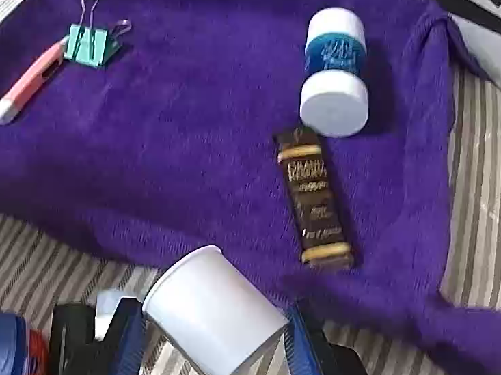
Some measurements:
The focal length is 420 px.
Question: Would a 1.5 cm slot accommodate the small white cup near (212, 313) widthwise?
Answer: No.

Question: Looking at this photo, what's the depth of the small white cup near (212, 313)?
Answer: Approx. 10.4 cm.

